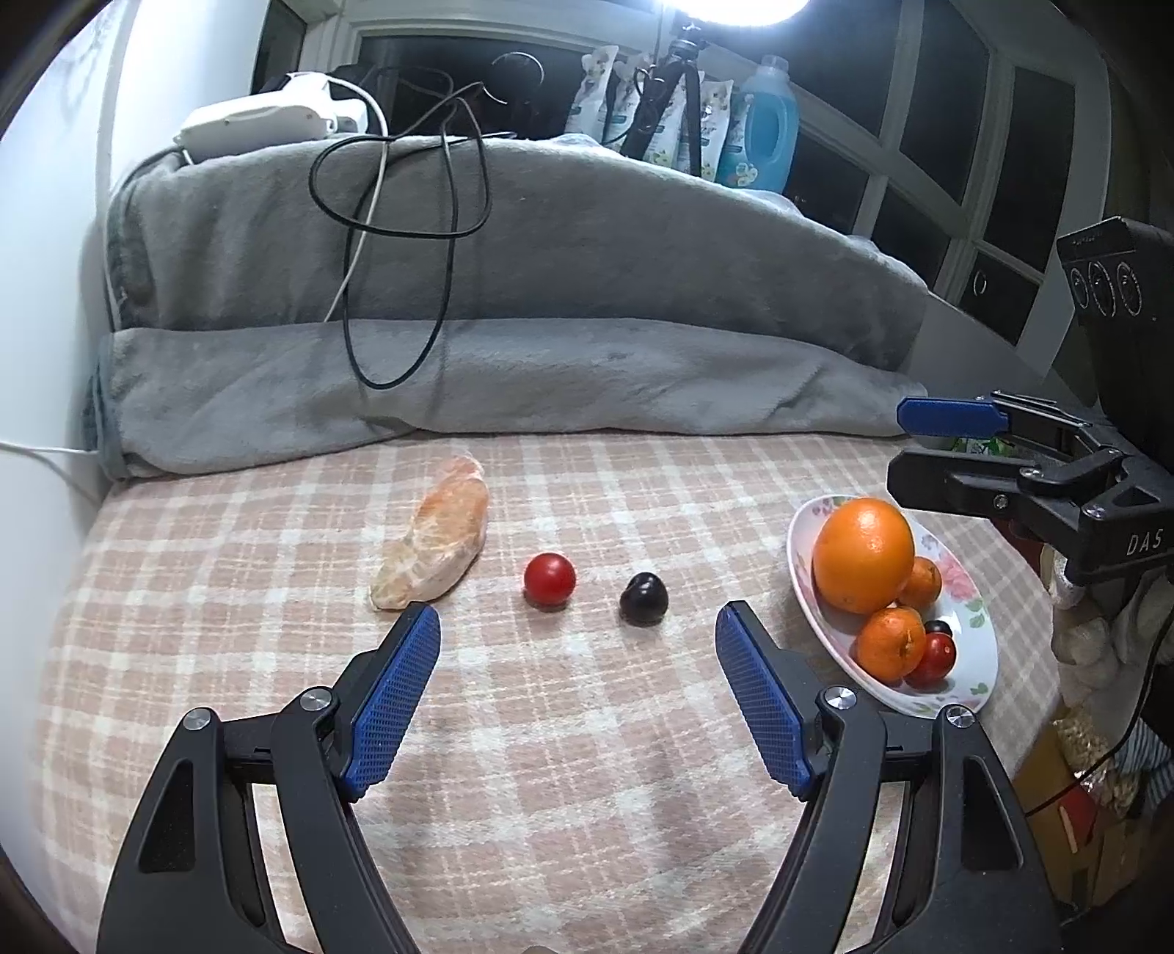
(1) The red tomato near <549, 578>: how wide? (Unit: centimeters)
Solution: 2.5 cm.
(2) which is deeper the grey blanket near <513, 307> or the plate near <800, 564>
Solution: The grey blanket.
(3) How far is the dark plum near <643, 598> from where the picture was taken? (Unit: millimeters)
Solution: 210 mm.
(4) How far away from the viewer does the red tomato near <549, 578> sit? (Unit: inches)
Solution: 8.1 in.
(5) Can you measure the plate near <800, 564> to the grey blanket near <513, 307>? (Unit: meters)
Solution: 0.256 m.
